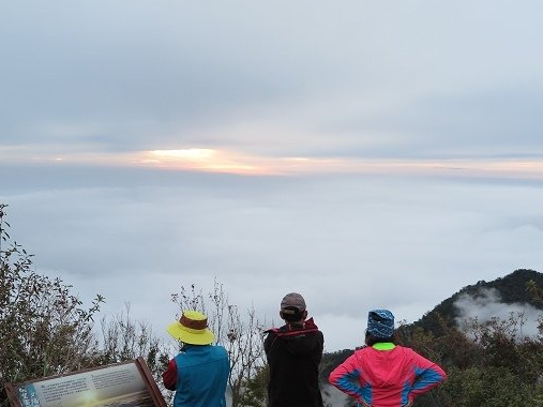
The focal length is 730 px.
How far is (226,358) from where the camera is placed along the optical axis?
5.90 metres

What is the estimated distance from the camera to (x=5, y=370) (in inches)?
229

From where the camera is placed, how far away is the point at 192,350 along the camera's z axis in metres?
5.80

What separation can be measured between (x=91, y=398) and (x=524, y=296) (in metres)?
7.63

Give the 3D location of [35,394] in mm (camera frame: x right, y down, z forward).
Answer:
(-1815, 1473, 5548)

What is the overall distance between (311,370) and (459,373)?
12.9 ft

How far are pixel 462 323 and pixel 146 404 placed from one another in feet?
21.0

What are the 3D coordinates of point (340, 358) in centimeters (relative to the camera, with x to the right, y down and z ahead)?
(112, 253, 1187)

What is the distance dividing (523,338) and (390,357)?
16.1 ft

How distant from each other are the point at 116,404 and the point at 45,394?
55 centimetres

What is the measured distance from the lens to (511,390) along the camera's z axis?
8.58 m

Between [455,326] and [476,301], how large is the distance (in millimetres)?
1441

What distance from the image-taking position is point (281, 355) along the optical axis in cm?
595

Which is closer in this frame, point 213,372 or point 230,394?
point 213,372

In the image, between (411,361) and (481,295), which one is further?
(481,295)

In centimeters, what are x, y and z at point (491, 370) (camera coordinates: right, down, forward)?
(280, 212, 927)

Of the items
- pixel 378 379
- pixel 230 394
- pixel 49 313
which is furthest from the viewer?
pixel 230 394

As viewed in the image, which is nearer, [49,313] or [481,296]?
[49,313]

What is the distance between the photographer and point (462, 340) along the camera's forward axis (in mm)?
10453

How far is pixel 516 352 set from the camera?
32.1ft

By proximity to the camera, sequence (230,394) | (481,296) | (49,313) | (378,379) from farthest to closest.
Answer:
(481,296) > (230,394) > (49,313) > (378,379)

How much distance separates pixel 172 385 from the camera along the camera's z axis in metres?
5.75

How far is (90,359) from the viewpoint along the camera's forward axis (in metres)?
7.34
